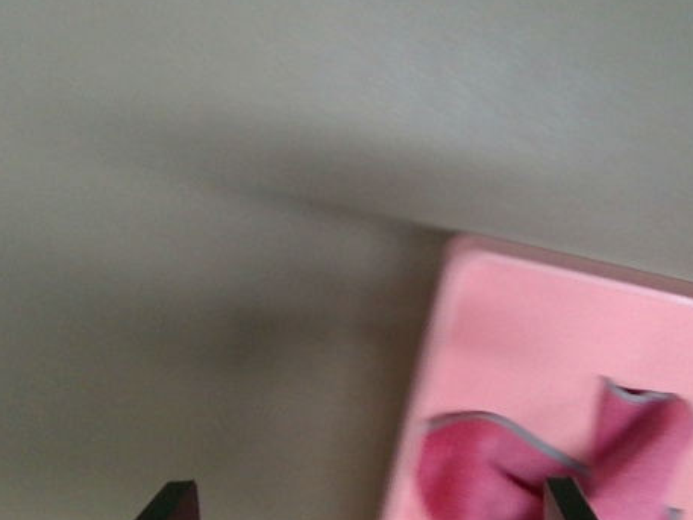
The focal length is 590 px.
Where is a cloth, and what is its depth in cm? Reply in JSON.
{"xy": [508, 491], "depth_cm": 34.6}
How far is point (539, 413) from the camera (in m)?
0.369
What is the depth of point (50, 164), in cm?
33.1
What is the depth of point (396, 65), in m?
0.321
